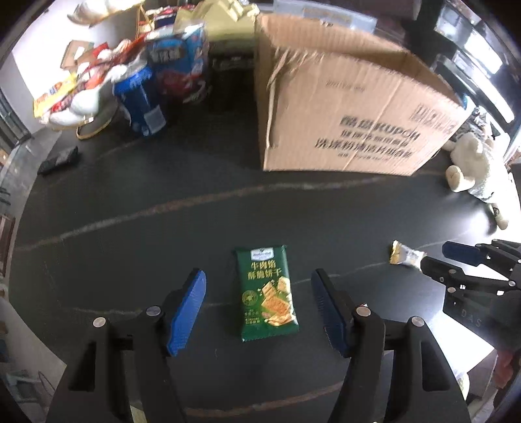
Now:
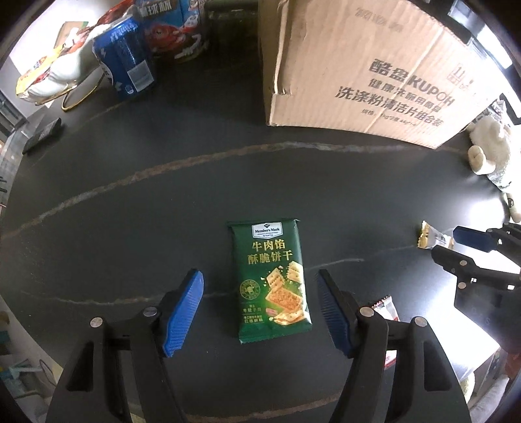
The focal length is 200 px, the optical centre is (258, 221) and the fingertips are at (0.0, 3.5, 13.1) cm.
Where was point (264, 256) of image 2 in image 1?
[259, 273]
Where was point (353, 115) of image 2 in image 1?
[331, 158]
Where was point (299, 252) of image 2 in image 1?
[286, 270]
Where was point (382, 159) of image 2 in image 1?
[359, 191]
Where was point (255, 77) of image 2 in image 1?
[252, 124]
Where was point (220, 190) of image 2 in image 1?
[226, 224]
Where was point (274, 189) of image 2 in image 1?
[268, 222]
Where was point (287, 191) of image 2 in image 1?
[278, 223]
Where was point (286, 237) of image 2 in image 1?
[276, 258]
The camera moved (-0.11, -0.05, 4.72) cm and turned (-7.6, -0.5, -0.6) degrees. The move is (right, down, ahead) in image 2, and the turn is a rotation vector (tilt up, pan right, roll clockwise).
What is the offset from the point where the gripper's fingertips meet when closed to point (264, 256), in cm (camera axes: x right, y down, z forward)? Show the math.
Same point in image 1: (259, 273)
Lens distortion: too large to triangulate
Depth by eye ≈ 13.4 cm
Right of the camera = (x − centre x) × depth / focal length = (264 − 258) × 13.4 / 200 = 0.4 cm
Down from the camera = (y − centre y) × depth / focal length = (256 − 221) × 13.4 / 200 = 2.3 cm
Offset = (right, down, depth) − fingertips = (0.4, 2.3, 13.4) − (0.0, 3.5, 13.1) = (0.4, -1.2, 0.3) cm
Is that point where the fingertips would close? maybe
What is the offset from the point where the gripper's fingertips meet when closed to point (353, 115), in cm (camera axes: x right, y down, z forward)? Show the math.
Same point in image 1: (331, 158)
Lens distortion: too large to triangulate
Depth by eye ≈ 14.7 cm
Right of the camera ≈ 8.6 cm
Down from the camera ≈ -9.5 cm
Offset = (right, down, depth) − fingertips = (8.6, -9.5, 14.7) − (0.0, 3.5, 13.1) = (8.6, -13.0, 1.6) cm
Is that point where the fingertips would close? no
